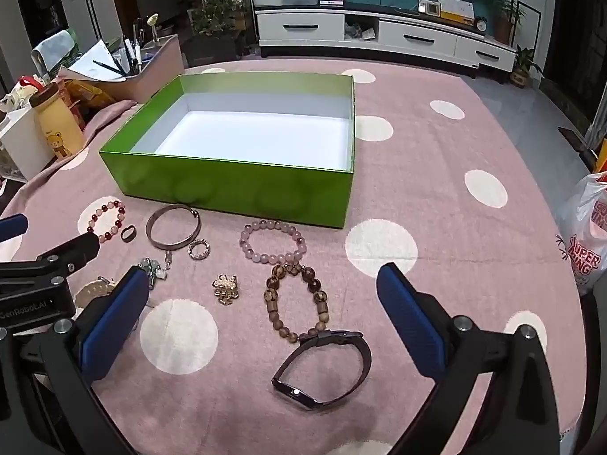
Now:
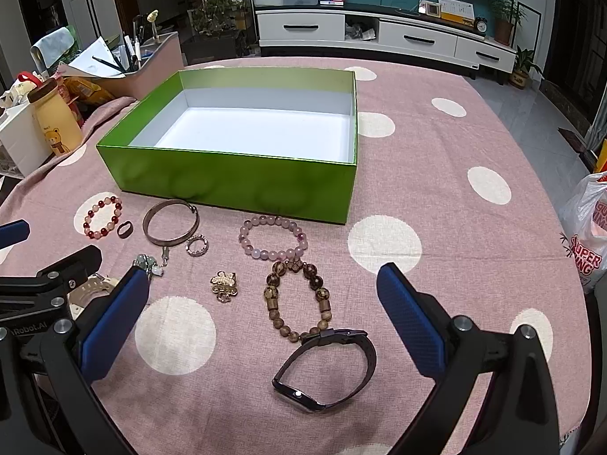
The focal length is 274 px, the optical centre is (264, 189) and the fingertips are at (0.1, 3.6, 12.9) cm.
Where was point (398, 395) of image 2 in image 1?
[394, 394]
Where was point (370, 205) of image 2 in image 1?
[367, 209]
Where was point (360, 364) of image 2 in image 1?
[356, 364]
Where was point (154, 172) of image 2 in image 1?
[155, 177]
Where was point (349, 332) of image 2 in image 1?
[345, 333]
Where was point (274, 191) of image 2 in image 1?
[273, 197]
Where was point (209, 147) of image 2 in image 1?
[209, 155]
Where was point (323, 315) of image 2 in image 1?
[321, 316]
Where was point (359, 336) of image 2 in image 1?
[355, 338]
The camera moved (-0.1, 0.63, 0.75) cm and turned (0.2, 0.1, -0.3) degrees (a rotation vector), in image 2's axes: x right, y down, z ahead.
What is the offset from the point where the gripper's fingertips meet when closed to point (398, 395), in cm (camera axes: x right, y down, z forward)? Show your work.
Same point in image 1: (394, 394)
Lens distortion: too large to triangulate
Depth ≈ 13.5 cm
Right of the camera ≈ 9.6 cm
Down from the camera ≈ 14.8 cm
From the fingertips = (right, down, depth) − fingertips = (9.6, 14.8, 13.5) − (0.1, 3.6, 12.9) = (9.5, 11.2, 0.6) cm
Between the fingers? no
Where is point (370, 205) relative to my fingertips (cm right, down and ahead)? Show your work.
Same point in image 1: (367, 209)
Lens distortion: small
Corrected for the turn = (367, 209) rotated by (-0.2, -0.1, 0.3) degrees = (366, 210)
Shift in y = 210 − 205 = 5 px, too small to triangulate
Depth ≈ 26.4 cm
Right of the camera ≈ 10.8 cm
Down from the camera ≈ 1.7 cm
From the fingertips = (right, down, depth) − fingertips = (10.8, 1.7, 26.4) − (0.1, 3.6, 12.9) = (10.7, -1.9, 13.5) cm
Between the fingers? no
